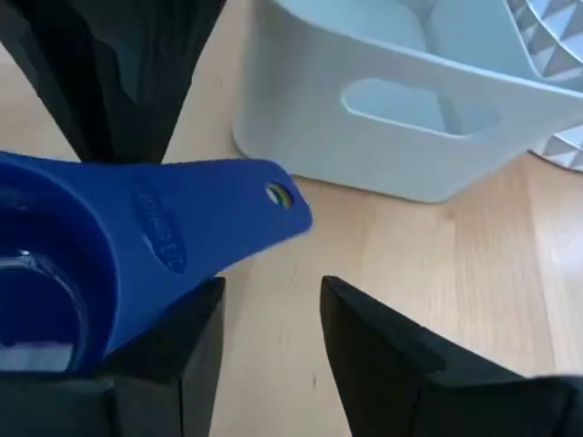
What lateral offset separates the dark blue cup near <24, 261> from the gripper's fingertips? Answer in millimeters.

With respect to the gripper tips, the lateral displacement of the dark blue cup near <24, 261> is 71 millimeters left.

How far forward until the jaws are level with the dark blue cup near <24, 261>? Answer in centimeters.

To be level with the dark blue cup near <24, 261>, the gripper must still advance 0.6 centimeters.

